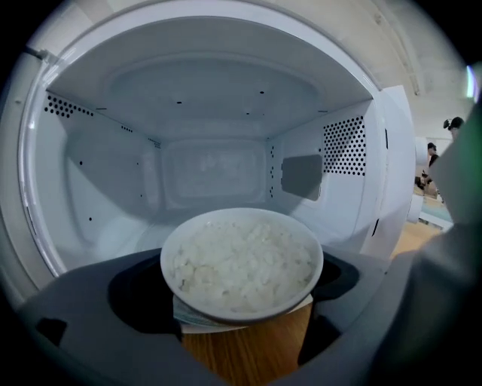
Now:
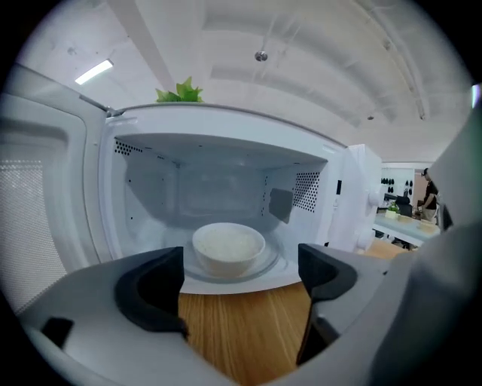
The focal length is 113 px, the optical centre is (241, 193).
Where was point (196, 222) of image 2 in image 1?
[190, 214]
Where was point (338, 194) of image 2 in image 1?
[387, 147]
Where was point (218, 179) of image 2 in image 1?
[211, 156]
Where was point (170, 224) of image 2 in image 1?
[154, 222]
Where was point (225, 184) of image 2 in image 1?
[221, 162]
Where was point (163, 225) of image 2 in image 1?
[144, 225]
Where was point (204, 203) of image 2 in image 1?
[197, 189]
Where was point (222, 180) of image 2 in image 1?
[217, 157]
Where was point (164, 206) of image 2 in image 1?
[144, 199]
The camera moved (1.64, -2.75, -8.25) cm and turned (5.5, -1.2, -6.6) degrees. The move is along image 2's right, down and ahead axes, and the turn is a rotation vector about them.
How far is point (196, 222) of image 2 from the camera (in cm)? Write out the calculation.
Same point in image 1: (190, 214)
Lens distortion: small
Without the rotation = (190, 214) rotated by (-5.5, 1.2, 6.6) degrees = (189, 219)
Parallax in x = 189 - 196 = -7 px, too small to triangulate
Depth by eye ≈ 32.4 cm
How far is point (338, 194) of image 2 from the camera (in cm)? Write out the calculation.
Same point in image 1: (387, 147)
Lens distortion: too large to triangulate
Depth by eye ≈ 15.2 cm
